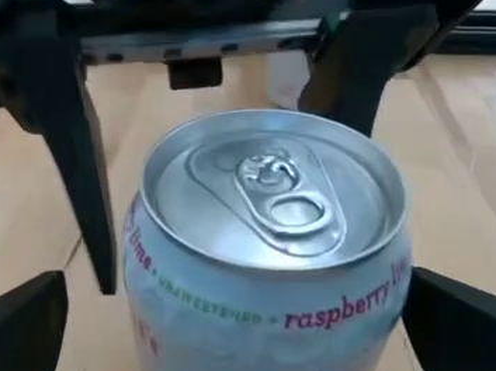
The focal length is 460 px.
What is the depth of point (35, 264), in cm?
24.4
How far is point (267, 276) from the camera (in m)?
0.081
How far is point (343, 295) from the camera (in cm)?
8.3
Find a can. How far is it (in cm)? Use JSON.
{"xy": [267, 239], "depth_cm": 8.6}
